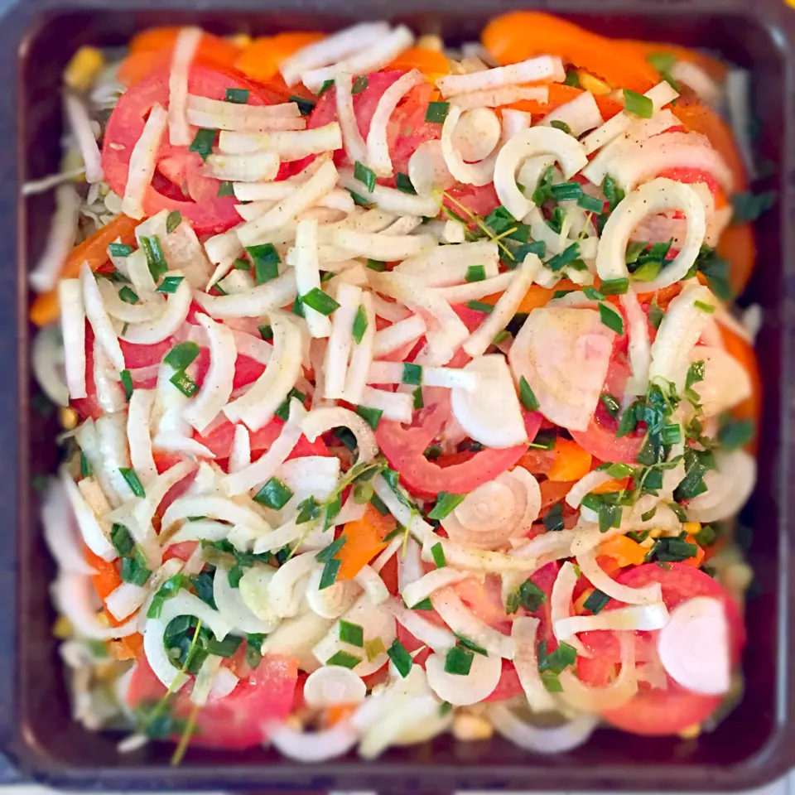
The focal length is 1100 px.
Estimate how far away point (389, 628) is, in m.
0.384
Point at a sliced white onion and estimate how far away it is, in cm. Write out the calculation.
Pixel: (504, 75)
Opposite edges: (438, 87), (562, 65)
Apparent size = √((562 - 438)² + (87 - 65)²) = 126 px
Real size ≈ 4.3 cm
Distance = focal length · real size / apparent size = 1100 · 4.3 / 126 = 37.5 cm
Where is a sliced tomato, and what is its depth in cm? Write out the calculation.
Pixel: (171, 156)
Opposite edges: (168, 69), (198, 233)
Apparent size = √((198 - 168)² + (233 - 69)²) = 167 px
Real size ≈ 5.7 cm
Distance = focal length · real size / apparent size = 1100 · 5.7 / 167 = 37.5 cm
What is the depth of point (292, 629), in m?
0.379
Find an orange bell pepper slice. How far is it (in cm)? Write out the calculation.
Pixel: (567, 45)
Opposite edges: (486, 26), (658, 75)
Apparent size = √((658 - 486)² + (75 - 26)²) = 179 px
Real size ≈ 6.0 cm
Distance = focal length · real size / apparent size = 1100 · 6.0 / 179 = 36.9 cm
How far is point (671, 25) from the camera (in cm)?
36.4
